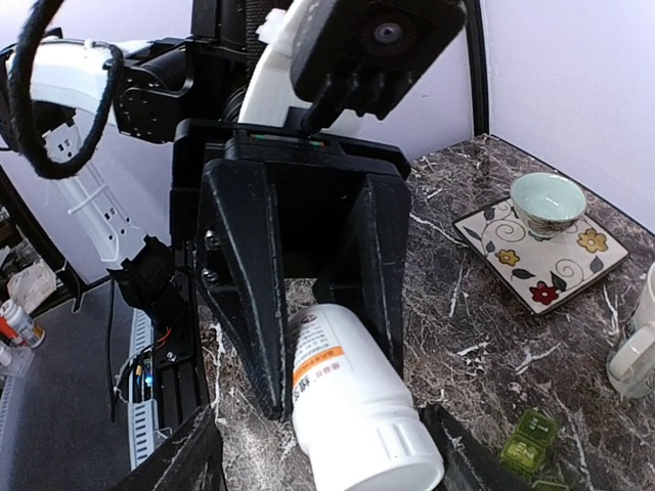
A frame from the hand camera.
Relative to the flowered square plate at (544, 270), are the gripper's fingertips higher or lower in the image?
lower
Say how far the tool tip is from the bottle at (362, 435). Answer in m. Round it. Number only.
0.03
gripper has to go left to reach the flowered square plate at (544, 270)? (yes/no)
no
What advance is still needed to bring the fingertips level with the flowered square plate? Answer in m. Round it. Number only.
0.29
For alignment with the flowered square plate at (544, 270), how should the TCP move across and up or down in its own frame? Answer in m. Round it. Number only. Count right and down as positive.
(0.31, 0.12)
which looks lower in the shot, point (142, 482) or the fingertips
point (142, 482)
